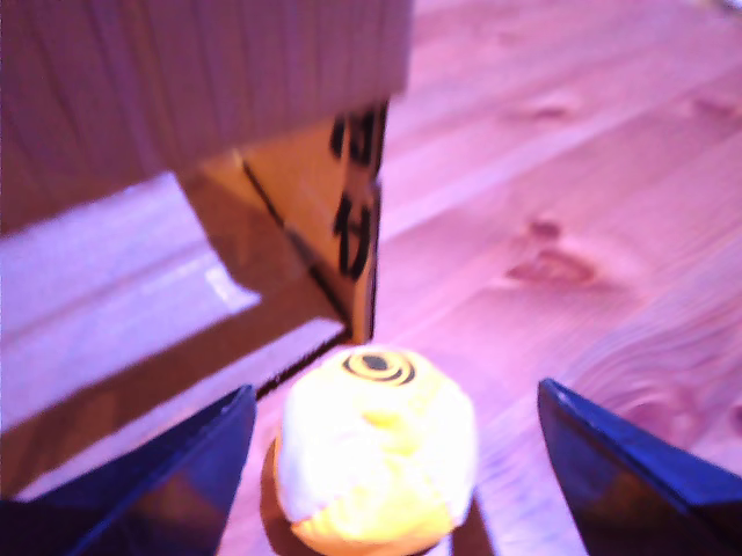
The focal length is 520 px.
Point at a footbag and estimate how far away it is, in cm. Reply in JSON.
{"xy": [377, 446], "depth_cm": 12.7}
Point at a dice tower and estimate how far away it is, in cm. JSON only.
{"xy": [173, 104], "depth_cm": 8.8}
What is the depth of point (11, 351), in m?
0.154
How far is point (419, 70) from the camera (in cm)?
34.5
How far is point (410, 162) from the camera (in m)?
0.278
